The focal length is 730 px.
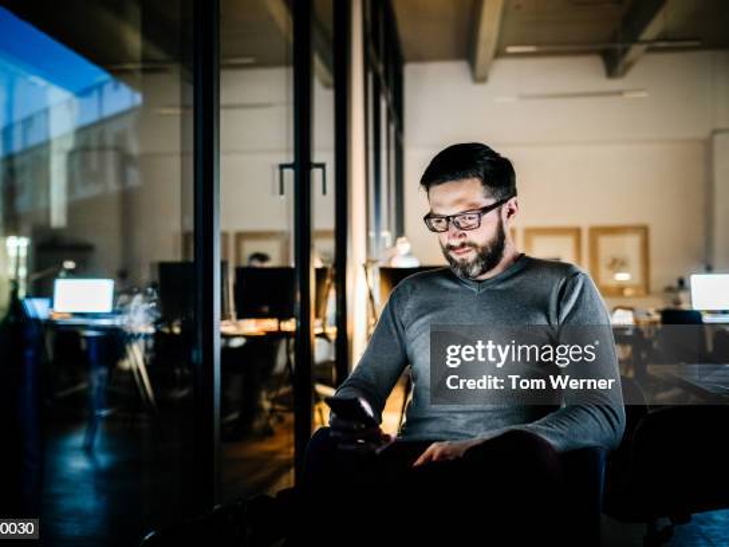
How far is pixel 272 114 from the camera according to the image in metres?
11.0

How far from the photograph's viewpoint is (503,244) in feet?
7.06

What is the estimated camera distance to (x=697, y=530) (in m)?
3.22

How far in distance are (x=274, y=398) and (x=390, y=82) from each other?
4.83m

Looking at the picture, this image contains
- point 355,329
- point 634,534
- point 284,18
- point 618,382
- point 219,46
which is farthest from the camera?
point 284,18

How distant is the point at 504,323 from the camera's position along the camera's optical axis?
6.69 feet

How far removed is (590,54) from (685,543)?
949 centimetres

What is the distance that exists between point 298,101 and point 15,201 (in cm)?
950

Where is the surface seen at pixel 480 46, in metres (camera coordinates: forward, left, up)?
(9.78, -1.55, 3.03)

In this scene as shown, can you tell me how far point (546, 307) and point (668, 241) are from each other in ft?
32.9

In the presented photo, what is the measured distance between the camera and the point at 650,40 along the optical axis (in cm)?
921

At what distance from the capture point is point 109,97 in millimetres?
12126

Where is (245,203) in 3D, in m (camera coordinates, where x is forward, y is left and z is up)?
(11.22, 1.82, 1.08)

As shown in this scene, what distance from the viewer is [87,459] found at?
15.7 feet

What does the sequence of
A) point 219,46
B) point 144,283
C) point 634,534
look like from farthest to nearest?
1. point 144,283
2. point 634,534
3. point 219,46

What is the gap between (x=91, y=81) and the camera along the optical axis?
11734 millimetres

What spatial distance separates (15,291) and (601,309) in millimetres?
1981

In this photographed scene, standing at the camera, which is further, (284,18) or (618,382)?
(284,18)

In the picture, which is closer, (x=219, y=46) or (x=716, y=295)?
(x=219, y=46)

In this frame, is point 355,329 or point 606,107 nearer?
point 355,329

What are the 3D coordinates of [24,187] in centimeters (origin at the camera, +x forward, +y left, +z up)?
(1169, 545, 139)

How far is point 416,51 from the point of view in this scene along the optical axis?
10.9 m

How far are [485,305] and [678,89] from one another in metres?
10.3
